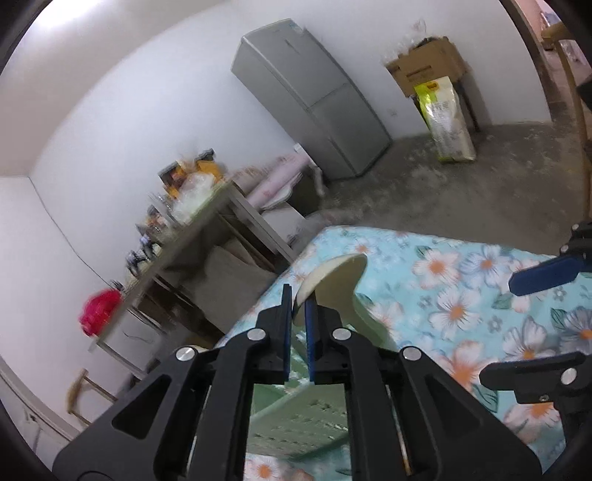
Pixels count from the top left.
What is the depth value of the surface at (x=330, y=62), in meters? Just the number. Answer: 1.629
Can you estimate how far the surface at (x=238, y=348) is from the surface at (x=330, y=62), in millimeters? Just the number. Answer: 2275
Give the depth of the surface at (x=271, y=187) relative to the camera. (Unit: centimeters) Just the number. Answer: 185.9
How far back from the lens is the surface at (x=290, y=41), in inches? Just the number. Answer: 57.0
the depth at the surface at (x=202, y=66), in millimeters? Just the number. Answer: 1745
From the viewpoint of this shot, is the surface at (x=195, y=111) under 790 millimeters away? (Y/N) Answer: N
